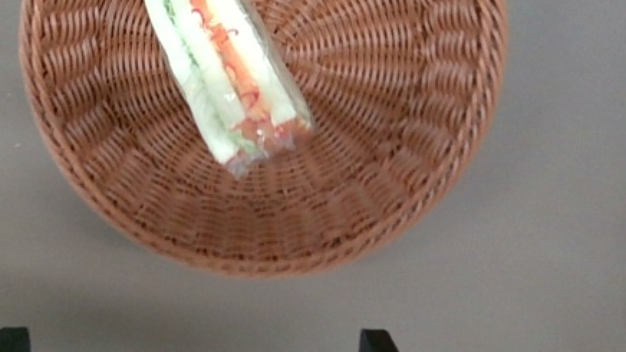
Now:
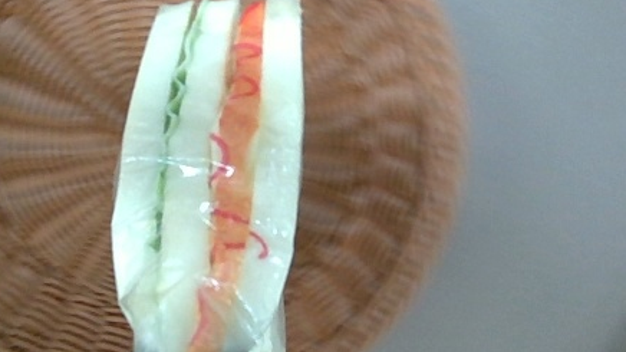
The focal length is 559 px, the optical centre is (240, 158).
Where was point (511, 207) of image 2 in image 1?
[553, 14]
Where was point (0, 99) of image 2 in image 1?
[123, 66]
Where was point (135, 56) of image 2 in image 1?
out of view
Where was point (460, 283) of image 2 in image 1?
[529, 92]
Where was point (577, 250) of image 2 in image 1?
[620, 31]
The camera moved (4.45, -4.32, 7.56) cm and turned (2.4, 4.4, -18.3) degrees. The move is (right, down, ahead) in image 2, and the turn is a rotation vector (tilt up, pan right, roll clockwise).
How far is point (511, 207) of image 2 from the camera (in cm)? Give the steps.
Match in image 1: (553, 14)
Lens distortion: small
Without the rotation = (553, 14) rotated by (-2.4, -4.4, 18.3) degrees = (522, 137)
Shift in y = 137 - 207 = -70 px
Pixels from centre = 137 - 158 = -21 px
Depth = (focal length * move down - pixels from centre * move ahead) / shift = (559 * (-4.32) - (-21) * 7.56) / (-70) = (-2414.88 - (-158.76)) / (-70) = -2256.12 / (-70) = 32.2 cm
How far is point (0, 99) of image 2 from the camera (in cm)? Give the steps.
Match in image 1: (123, 66)
Lens distortion: small
Without the rotation = (123, 66) rotated by (-2.4, -4.4, 18.3) degrees = (111, 49)
Shift in x = 111 - 0 = 111 px
Pixels from centre = 111 - 240 = -129 px
Depth = (focal length * move right - pixels from centre * move ahead) / shift = (559 * 4.45 - (-129) * 7.56) / 111 = (2487.55 - (-975.24)) / 111 = 3462.79 / 111 = 31.2 cm
